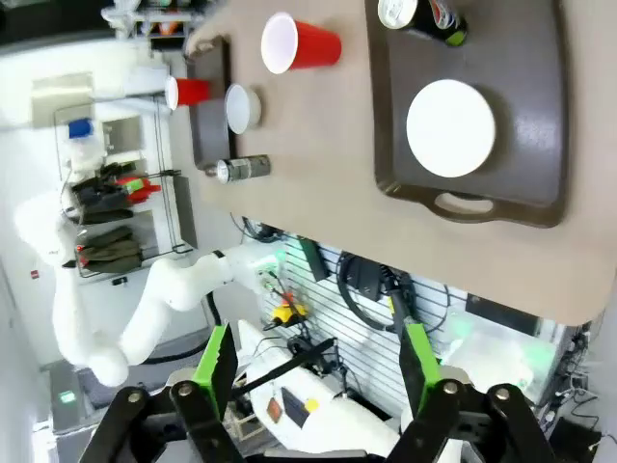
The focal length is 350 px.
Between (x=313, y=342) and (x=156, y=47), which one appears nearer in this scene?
(x=313, y=342)

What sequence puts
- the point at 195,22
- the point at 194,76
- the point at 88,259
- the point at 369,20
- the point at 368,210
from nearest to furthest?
the point at 369,20 < the point at 368,210 < the point at 194,76 < the point at 195,22 < the point at 88,259

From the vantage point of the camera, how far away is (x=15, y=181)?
3051 millimetres

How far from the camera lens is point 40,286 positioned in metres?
3.371

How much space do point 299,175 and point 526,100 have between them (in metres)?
0.470

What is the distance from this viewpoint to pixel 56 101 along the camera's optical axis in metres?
3.168

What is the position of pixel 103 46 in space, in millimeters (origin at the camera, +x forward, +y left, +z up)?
(3340, 2551, 2383)

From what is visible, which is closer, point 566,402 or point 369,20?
point 369,20

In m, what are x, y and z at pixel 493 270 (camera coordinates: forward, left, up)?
(0.423, -0.246, -0.042)

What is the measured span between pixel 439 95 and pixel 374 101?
0.131 m

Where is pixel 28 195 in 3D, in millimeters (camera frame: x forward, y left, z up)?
(3170, 3329, 517)

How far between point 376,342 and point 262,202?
1.506ft

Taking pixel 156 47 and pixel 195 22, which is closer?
pixel 195 22

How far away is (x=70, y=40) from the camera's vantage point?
3.109 m

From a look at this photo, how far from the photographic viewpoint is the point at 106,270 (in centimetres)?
350.9

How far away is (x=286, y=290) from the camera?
1145 mm

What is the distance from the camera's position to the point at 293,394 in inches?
45.91

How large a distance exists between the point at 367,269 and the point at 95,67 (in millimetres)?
4315

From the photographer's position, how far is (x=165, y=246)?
4.150 metres

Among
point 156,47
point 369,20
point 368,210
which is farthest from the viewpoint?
point 156,47

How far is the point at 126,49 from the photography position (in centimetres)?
350.3

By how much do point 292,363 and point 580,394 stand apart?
119.3cm

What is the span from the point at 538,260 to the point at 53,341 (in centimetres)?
493.0
